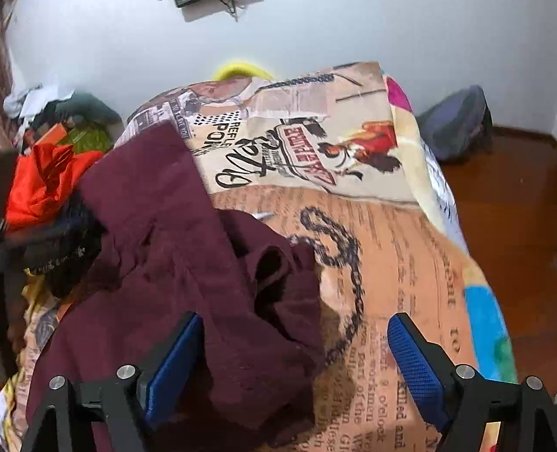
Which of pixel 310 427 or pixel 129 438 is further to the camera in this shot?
pixel 310 427

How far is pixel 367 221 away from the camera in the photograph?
266 mm

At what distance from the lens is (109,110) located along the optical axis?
1.37m

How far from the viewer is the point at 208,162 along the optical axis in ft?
1.33

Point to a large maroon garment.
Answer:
(181, 273)

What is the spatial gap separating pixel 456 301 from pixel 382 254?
0.279 feet

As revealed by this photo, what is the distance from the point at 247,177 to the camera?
362mm

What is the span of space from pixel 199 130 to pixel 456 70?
1389 mm

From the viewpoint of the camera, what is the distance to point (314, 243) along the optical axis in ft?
0.78

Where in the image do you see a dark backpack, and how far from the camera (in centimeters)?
[459, 125], 99.7 centimeters

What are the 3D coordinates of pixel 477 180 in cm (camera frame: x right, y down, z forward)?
(95.7, -24.5, 102.2)

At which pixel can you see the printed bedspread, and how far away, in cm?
(412, 273), 21.6 cm

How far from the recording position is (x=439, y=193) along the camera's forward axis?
1.619 feet

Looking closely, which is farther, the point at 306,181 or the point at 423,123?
the point at 423,123

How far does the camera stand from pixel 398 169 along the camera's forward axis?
0.43 metres

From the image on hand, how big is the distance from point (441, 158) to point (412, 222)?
1.09 metres

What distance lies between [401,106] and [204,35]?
1.13 metres

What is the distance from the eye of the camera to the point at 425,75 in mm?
1122

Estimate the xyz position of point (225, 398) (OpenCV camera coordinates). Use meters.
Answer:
(-0.027, 0.082, 0.107)
